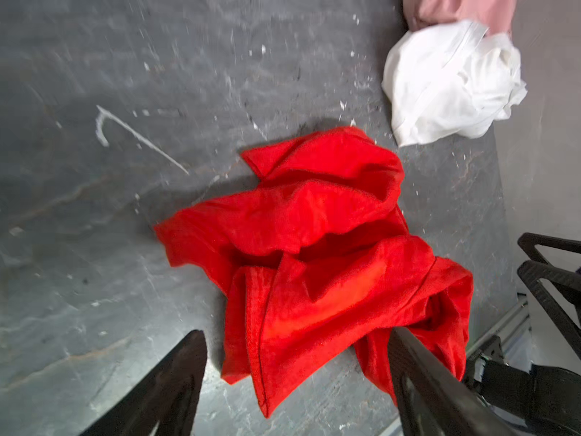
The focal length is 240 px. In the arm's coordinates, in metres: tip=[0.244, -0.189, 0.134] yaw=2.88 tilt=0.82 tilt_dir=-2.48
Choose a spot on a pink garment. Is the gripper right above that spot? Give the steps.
Pink garment: at (447, 14)
Going straight down, the gripper lands at: (225, 305)
Error right in the picture ≈ 0.277 m
Error up in the picture ≈ 0.332 m
Picture right, in the arm's axes = (cos(yaw), sin(yaw)) = (cos(2.88), sin(2.88)) = (-0.966, 0.259)
Picture up, in the arm's axes = (-sin(yaw), cos(yaw)) = (-0.259, -0.966)
Move = error right × picture right + error up × picture up = 0.277 × (-0.966, 0.259) + 0.332 × (-0.259, -0.966) = (-0.354, -0.249) m
New position = tip + move = (0.244, -0.189) + (-0.354, -0.249) = (-0.110, -0.438) m
Length of the move = √((-0.354)² + (-0.249)²) = 0.433 m
Lined up (within 0.02 m)? 0.433 ≥ 0.02, so no
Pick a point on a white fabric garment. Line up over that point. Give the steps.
White fabric garment: at (455, 85)
Going straight down, the gripper lands at: (225, 305)
Error right in the picture ≈ 0.295 m
Error up in the picture ≈ 0.244 m
Picture right, in the arm's axes = (cos(yaw), sin(yaw)) = (cos(2.88), sin(2.88)) = (-0.966, 0.259)
Picture up, in the arm's axes = (-sin(yaw), cos(yaw)) = (-0.259, -0.966)
Move = error right × picture right + error up × picture up = 0.295 × (-0.966, 0.259) + 0.244 × (-0.259, -0.966) = (-0.348, -0.159) m
New position = tip + move = (0.244, -0.189) + (-0.348, -0.159) = (-0.104, -0.348) m
Length of the move = √((-0.348)² + (-0.159)²) = 0.383 m
Lined up already (within 0.02 m)? 0.383 ≥ 0.02, so no
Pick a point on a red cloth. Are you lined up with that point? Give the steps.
Red cloth: at (336, 265)
Going straight down, the gripper lands at: (225, 305)
Error right in the picture ≈ 0.091 m
Error up in the picture ≈ 0.022 m
Picture right, in the arm's axes = (cos(yaw), sin(yaw)) = (cos(2.88), sin(2.88)) = (-0.966, 0.259)
Picture up, in the arm's axes = (-sin(yaw), cos(yaw)) = (-0.259, -0.966)
Move = error right × picture right + error up × picture up = 0.091 × (-0.966, 0.259) + 0.022 × (-0.259, -0.966) = (-0.094, 0.002) m
New position = tip + move = (0.244, -0.189) + (-0.094, 0.002) = (0.150, -0.187) m
Length of the move = √((-0.094)² + 0.002²) = 0.094 m
Lined up (within 0.02 m)? 0.094 ≥ 0.02, so no
